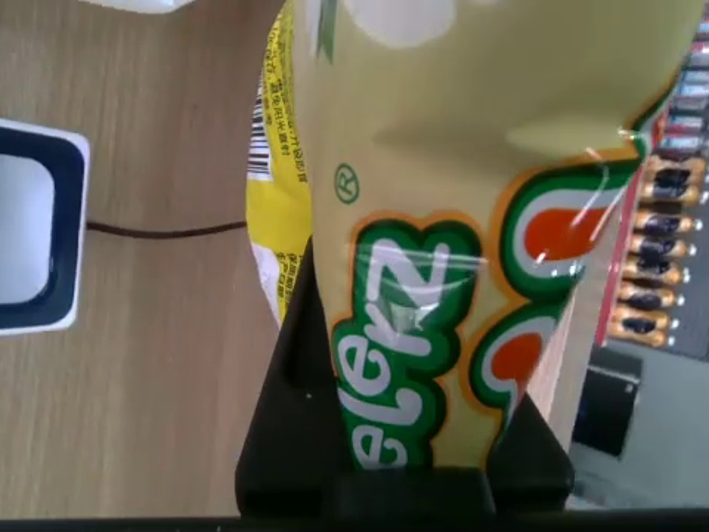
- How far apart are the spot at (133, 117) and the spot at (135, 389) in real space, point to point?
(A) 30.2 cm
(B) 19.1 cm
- (B) 19.1 cm
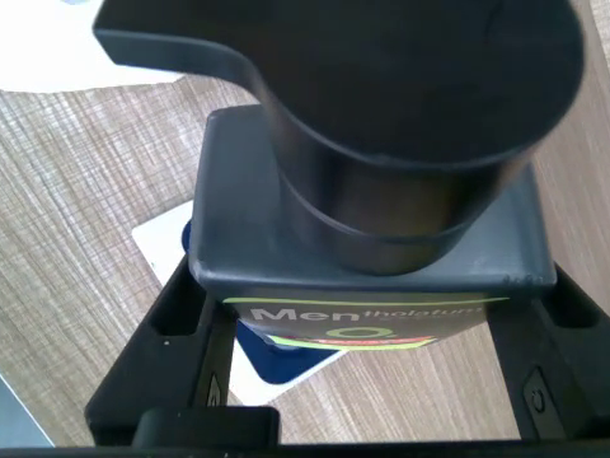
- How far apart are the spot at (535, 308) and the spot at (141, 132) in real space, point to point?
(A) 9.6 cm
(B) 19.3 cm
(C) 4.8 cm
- (B) 19.3 cm
